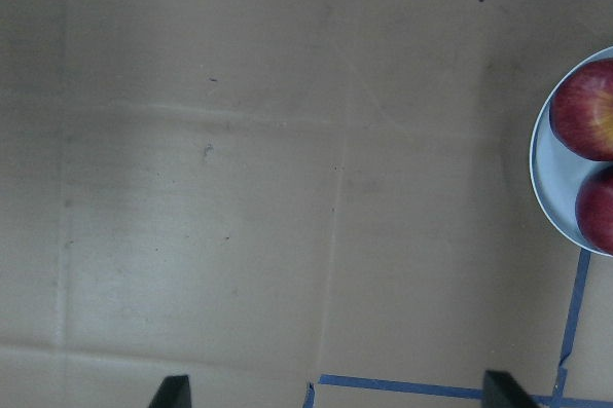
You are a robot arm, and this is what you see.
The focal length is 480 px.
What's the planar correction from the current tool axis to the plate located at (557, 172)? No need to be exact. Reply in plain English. Go 8 in to the right and 3 in up.
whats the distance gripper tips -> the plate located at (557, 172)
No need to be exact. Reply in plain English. 14 in, roughly.
